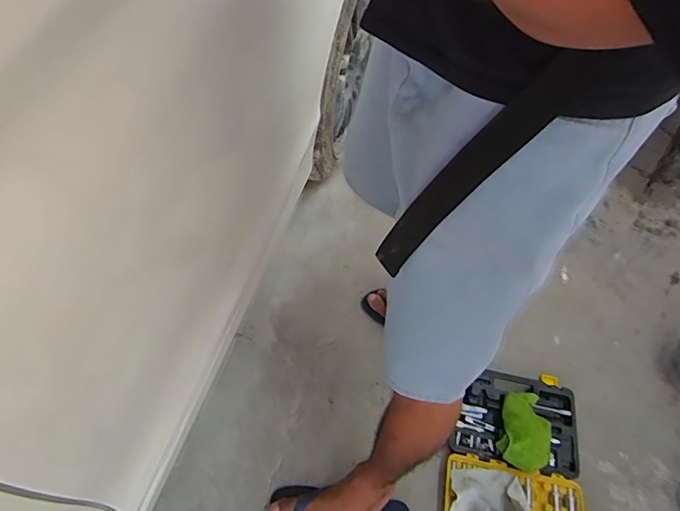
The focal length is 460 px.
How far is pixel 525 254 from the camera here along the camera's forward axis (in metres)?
0.38

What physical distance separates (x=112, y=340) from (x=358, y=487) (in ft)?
1.68

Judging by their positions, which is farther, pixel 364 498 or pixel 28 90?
pixel 364 498

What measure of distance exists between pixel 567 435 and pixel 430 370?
0.66m

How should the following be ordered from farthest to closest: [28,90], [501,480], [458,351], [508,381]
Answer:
[508,381]
[501,480]
[458,351]
[28,90]

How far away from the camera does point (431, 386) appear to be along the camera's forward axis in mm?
561

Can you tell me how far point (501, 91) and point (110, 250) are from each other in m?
0.43

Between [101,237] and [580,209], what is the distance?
1.550 feet

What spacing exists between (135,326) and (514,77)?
18.60 inches

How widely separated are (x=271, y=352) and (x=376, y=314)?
0.27 meters

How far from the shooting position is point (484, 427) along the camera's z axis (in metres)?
1.00

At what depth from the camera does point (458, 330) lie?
1.609 feet

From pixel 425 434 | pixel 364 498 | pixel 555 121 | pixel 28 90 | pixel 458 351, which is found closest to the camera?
pixel 28 90

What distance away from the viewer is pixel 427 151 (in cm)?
41.5

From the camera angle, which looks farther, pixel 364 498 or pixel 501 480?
pixel 501 480

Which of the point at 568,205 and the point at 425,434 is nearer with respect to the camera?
the point at 568,205

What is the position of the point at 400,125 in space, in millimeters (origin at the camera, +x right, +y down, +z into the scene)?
(61, -132, 468)

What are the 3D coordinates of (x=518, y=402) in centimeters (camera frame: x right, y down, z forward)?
(39.1, 32.1, 100.8)

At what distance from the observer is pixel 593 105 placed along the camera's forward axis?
0.33 meters

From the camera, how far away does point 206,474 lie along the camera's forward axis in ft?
3.06

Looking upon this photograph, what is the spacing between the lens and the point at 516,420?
95.3 cm

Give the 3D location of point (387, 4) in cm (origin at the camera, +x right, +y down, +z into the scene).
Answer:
(4.3, -22.5, 41.4)

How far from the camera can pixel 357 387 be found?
1048mm
